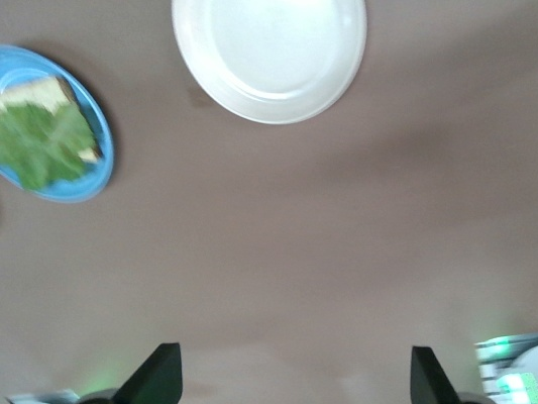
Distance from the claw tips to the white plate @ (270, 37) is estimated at 359 millimetres.
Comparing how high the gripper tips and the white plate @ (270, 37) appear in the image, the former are lower.
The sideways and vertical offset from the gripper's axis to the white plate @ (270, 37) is 46 millimetres left and 216 millimetres up.
